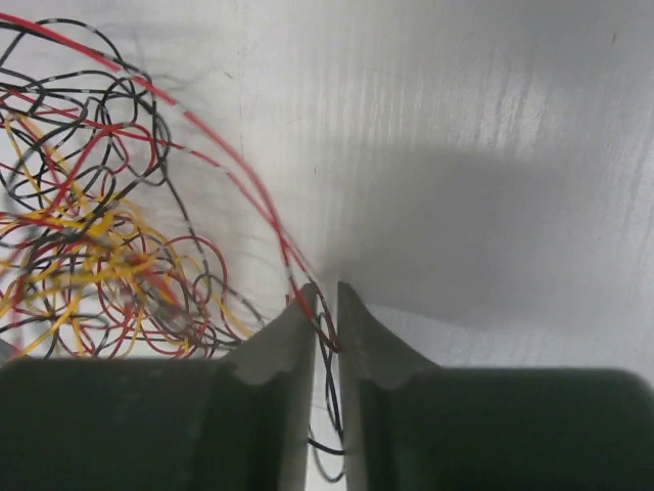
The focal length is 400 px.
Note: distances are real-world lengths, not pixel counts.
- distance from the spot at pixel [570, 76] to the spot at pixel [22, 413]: 13.2 centimetres.
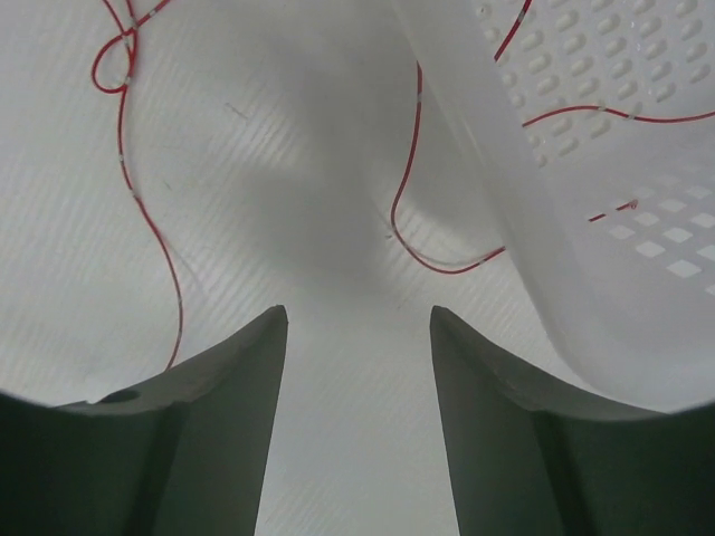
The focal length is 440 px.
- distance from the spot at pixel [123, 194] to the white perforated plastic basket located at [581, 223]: 21.0 centimetres.
